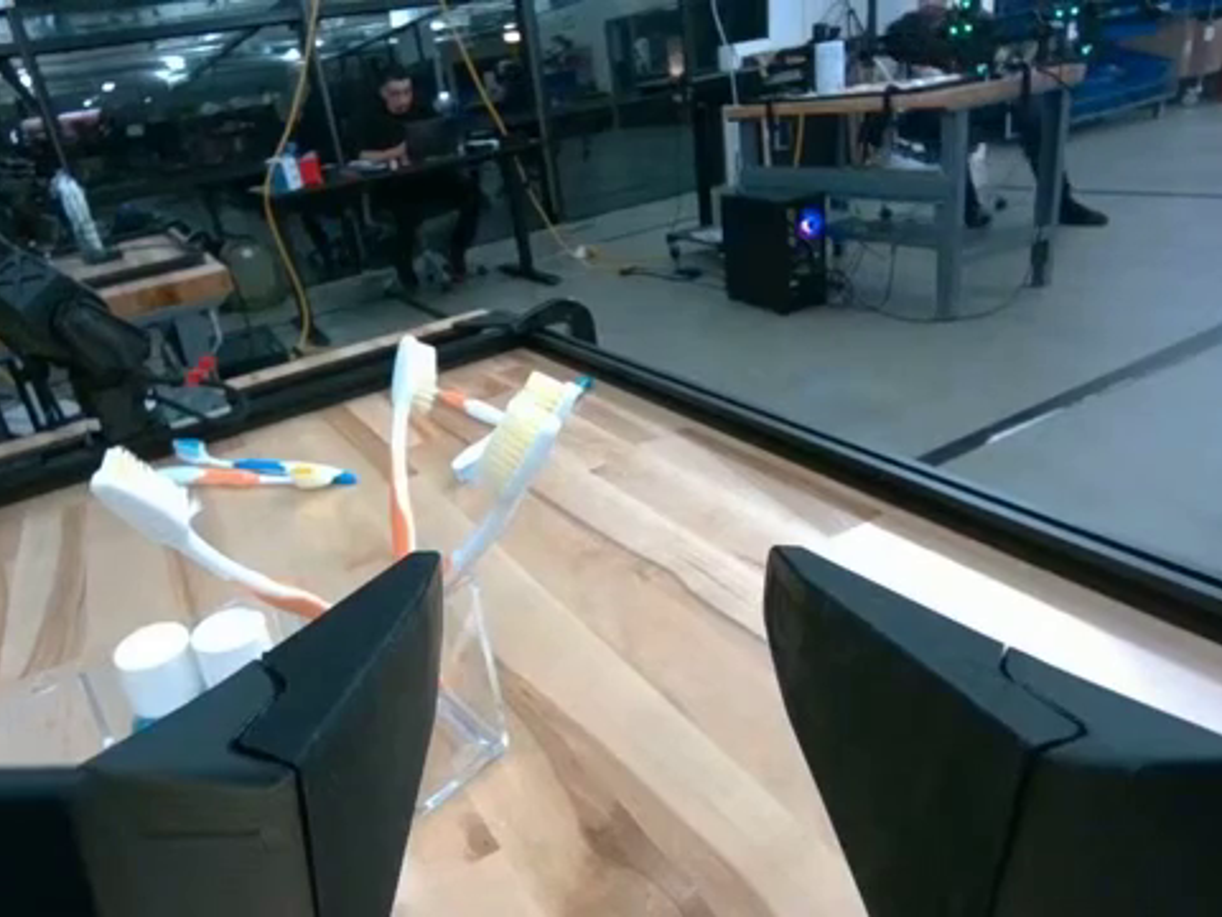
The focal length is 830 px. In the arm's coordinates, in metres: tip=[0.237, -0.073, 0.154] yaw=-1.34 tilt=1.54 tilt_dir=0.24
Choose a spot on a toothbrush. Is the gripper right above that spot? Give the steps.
Toothbrush: at (123, 480)
Where the gripper would land: below the picture
Gap right in the picture ~ -0.127 m
Gap up in the picture ~ 0.110 m
Picture right, in the arm's axes = (cos(yaw), sin(yaw)) = (cos(-1.34), sin(-1.34)) = (0.229, -0.973)
Picture up, in the arm's axes = (-sin(yaw), cos(yaw)) = (0.973, 0.229)
Move = gap right * picture right + gap up * picture up = -0.127 * (0.229, -0.973) + 0.110 * (0.973, 0.229) = (0.078, 0.149) m
Target = tip + move = (0.237, -0.073) + (0.078, 0.149) = (0.315, 0.076) m
Distance to move = sqrt(0.078**2 + 0.149**2) = 0.168 m
Lined up (within 0.02 m)? 0.168 >= 0.02, so no
